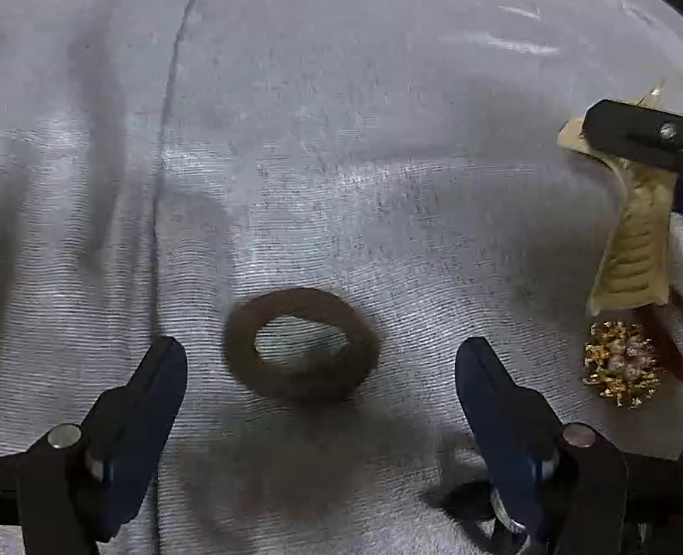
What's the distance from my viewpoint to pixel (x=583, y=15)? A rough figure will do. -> 0.33 metres
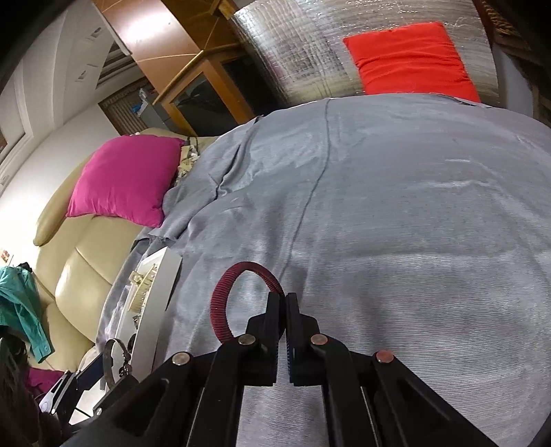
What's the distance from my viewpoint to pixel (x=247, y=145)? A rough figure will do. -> 0.53 metres
